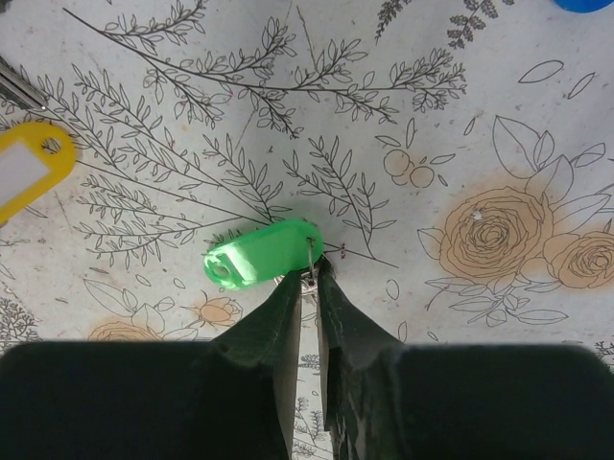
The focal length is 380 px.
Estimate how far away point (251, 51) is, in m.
0.113
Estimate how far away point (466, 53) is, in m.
0.110
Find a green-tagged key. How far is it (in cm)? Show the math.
Pixel: (263, 254)
Endpoints: (206, 272), (322, 236)
Size in pixels = sqrt((322 - 206)**2 + (272 - 236)**2) = 121 px
Physical size ~ 4.9 cm
Depth = focal length * physical size / size in pixels = 380 * 4.9 / 121 = 15.4 cm
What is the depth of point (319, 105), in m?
0.120
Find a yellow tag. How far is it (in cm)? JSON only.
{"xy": [29, 168], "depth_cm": 12.3}
